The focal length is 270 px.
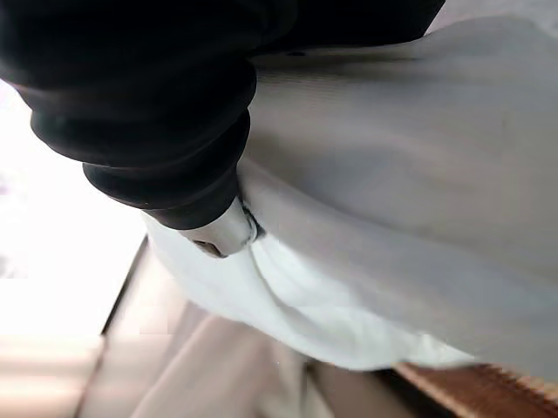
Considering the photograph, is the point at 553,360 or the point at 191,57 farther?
the point at 553,360

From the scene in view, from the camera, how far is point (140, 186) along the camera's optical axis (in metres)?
0.07

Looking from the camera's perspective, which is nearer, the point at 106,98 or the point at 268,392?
the point at 106,98

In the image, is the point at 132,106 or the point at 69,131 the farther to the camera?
the point at 69,131

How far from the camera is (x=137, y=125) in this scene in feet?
0.15

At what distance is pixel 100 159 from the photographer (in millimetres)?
60

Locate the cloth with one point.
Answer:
(391,174)

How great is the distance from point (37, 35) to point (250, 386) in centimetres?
33.6

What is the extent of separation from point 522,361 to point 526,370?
0.01m

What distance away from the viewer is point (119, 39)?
4.8 centimetres

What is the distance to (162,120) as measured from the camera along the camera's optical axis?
0.158 feet

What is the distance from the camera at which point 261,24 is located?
0.06 meters

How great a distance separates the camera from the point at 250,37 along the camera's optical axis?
0.199 ft

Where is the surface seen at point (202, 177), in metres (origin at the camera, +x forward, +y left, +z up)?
(0.063, 0.015, 0.010)

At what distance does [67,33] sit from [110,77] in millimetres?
17

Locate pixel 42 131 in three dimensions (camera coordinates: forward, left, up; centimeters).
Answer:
(8.4, 6.8, 2.7)

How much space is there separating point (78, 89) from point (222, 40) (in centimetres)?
4.0

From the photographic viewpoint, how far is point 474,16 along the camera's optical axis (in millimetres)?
141
